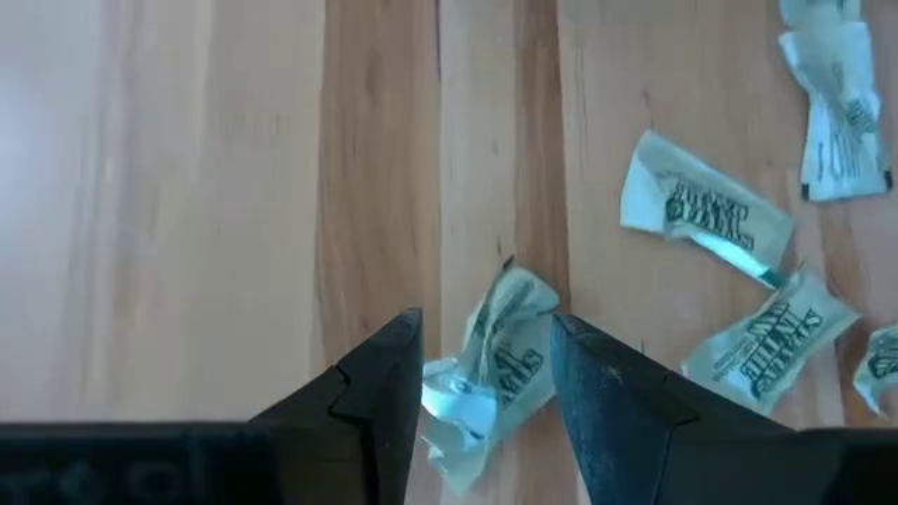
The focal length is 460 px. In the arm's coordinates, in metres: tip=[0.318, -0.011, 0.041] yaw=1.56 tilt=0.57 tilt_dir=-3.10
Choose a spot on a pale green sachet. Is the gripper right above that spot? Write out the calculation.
Pale green sachet: at (684, 202)
Going straight down, the gripper lands at: (488, 341)
Error right in the image ≈ 0.067 m
Error up in the image ≈ 0.046 m
Image right, in the arm's axes = (cos(yaw), sin(yaw)) = (cos(1.56), sin(1.56)) = (0.011, 1.000)
Image up, in the arm's axes = (-sin(yaw), cos(yaw)) = (-1.000, 0.011)
Move = error right · image right + error up · image up = 0.067 · (0.011, 1.000) + 0.046 · (-1.000, 0.011) = (-0.045, 0.068) m
Target = tip + move = (0.318, -0.011) + (-0.045, 0.068) = (0.273, 0.057) m
Distance to move = √((-0.045)² + 0.068²) = 0.082 m
Lined up (within 0.02 m)? 0.082 ≥ 0.02, so no
